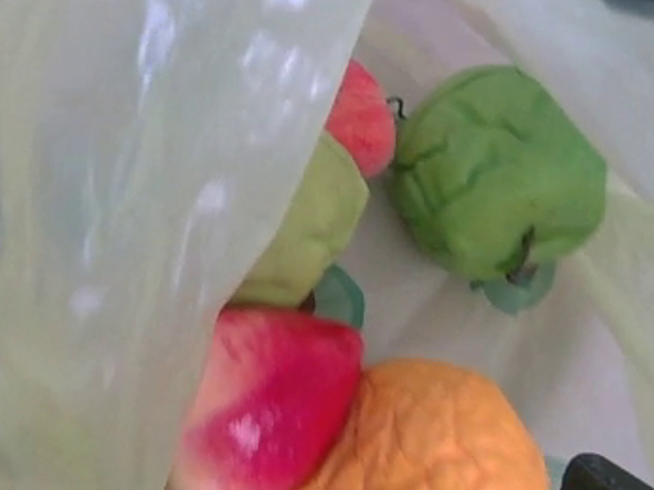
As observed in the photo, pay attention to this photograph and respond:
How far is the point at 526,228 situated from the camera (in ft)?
0.781

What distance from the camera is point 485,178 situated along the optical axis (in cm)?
23.1

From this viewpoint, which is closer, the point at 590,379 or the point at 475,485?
the point at 475,485

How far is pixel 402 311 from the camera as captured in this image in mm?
264

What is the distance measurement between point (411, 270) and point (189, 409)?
12.6 centimetres

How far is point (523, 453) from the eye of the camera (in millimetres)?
187

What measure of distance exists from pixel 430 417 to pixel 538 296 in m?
0.127

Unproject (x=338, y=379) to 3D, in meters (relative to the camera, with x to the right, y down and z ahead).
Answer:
(0.003, 0.034, 0.187)

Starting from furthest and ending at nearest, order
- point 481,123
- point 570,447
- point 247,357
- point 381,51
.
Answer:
point 381,51 > point 570,447 > point 481,123 > point 247,357

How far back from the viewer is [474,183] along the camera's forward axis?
0.232 metres

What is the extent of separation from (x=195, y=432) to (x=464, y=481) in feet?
0.213

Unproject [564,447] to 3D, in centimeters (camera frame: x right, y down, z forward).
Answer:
(8.6, 7.3, 27.4)

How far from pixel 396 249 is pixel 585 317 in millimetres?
87

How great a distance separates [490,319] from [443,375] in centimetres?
9.4

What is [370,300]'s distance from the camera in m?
0.260

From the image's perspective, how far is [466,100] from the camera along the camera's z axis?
23.9cm

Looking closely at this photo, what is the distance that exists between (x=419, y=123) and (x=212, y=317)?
110mm

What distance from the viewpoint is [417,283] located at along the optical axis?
0.892ft

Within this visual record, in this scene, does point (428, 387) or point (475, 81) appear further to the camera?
point (475, 81)

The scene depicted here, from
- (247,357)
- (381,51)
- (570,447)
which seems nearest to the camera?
(247,357)

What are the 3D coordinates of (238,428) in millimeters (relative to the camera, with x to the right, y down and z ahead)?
(-21, 42, 169)

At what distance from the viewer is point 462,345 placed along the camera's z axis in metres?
0.271

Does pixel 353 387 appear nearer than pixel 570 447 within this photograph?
Yes
